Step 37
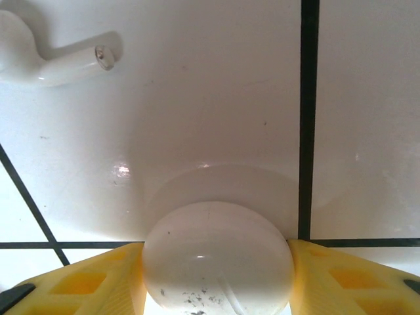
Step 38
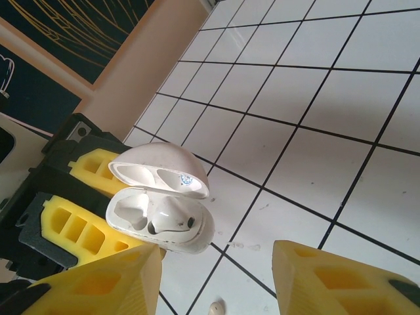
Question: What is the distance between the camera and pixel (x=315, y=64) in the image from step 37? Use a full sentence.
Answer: The range from the camera to pixel (x=315, y=64) in the image from step 37 is 6.2 centimetres.

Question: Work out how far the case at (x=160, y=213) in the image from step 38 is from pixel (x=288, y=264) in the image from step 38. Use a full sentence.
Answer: Taking depth into account, the case at (x=160, y=213) in the image from step 38 and pixel (x=288, y=264) in the image from step 38 are 5.4 centimetres apart.

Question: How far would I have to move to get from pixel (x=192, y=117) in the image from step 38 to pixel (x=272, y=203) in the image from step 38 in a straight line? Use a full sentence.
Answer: The direct distance between pixel (x=192, y=117) in the image from step 38 and pixel (x=272, y=203) in the image from step 38 works out to 25.8 centimetres.

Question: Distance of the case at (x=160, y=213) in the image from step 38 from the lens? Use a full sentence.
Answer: The distance from the camera to the case at (x=160, y=213) in the image from step 38 is 10.5 centimetres.

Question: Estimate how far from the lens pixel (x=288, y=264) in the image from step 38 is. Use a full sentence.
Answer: Looking through the camera, pixel (x=288, y=264) in the image from step 38 is about 7.3 centimetres away.

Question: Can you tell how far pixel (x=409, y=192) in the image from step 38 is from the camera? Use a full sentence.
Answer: The image puts pixel (x=409, y=192) in the image from step 38 at a depth of 25.0 centimetres.

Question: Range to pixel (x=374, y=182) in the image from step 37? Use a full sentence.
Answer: Pixel (x=374, y=182) in the image from step 37 is at a depth of 7.5 centimetres.

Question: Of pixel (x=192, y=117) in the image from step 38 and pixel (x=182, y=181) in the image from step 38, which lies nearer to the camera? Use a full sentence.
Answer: Measured from the camera, the closer of pixel (x=192, y=117) in the image from step 38 and pixel (x=182, y=181) in the image from step 38 is pixel (x=182, y=181) in the image from step 38.

